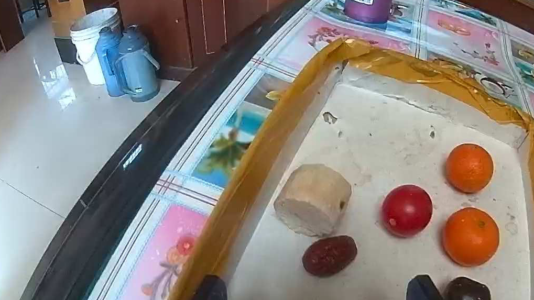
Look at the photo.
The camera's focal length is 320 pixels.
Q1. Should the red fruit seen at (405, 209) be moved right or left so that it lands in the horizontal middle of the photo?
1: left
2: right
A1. 1

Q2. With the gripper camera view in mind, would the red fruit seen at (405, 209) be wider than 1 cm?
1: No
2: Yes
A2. 2

